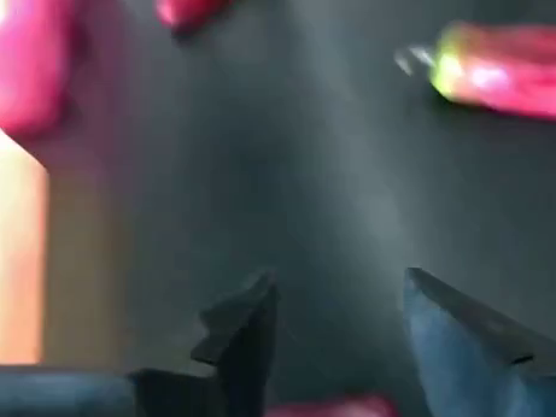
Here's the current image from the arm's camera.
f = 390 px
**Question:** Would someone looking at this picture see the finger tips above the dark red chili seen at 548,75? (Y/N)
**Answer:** N

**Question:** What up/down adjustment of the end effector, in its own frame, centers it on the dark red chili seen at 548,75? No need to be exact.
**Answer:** up: 6 centimetres

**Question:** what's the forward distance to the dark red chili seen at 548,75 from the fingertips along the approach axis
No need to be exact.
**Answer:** about 12 centimetres

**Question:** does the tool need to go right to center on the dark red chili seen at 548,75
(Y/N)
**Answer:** Y

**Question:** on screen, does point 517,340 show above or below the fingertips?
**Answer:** below

